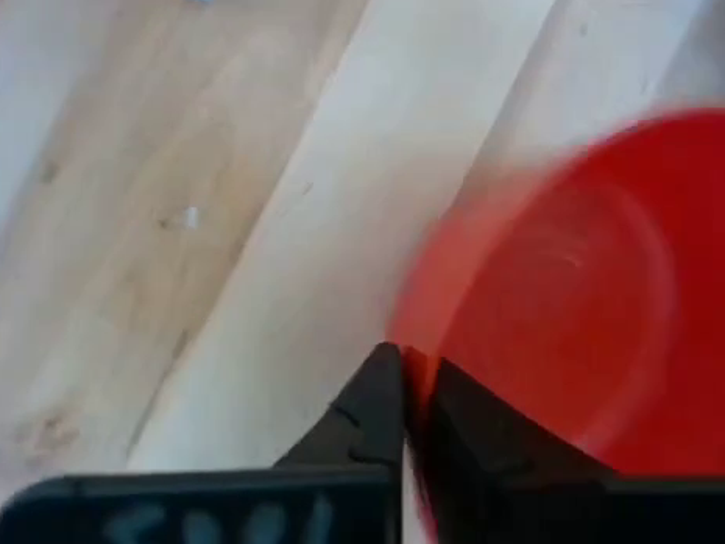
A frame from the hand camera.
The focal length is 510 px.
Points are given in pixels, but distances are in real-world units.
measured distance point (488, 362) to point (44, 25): 0.12 meters
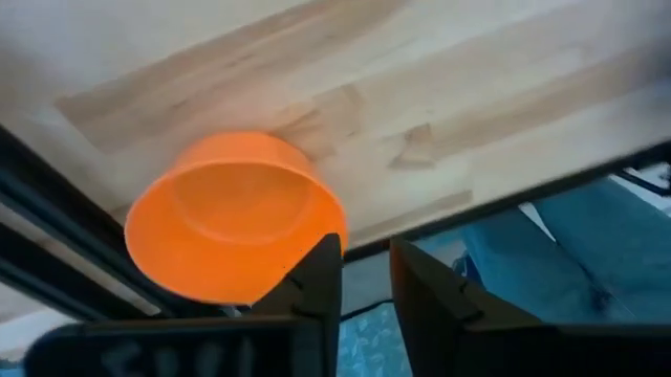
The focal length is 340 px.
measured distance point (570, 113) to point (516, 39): 0.08 meters
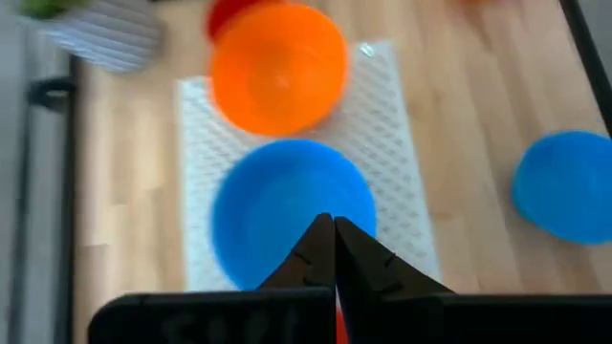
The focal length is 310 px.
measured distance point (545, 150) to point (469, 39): 0.18 meters
